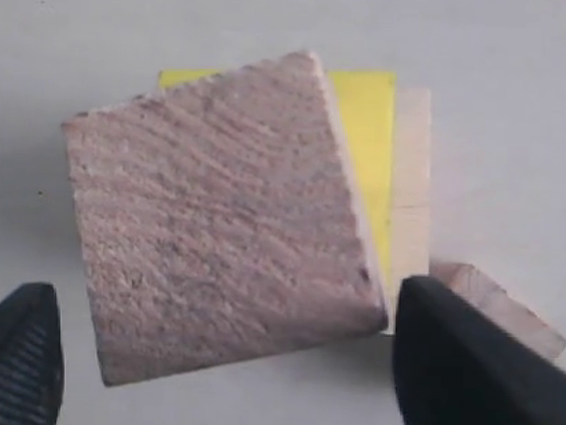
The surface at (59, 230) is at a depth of 33cm.
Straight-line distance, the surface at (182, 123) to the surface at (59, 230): 23cm.
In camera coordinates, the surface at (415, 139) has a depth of 22cm.
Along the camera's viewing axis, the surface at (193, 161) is 12cm out.
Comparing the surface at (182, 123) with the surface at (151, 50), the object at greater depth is the surface at (151, 50).
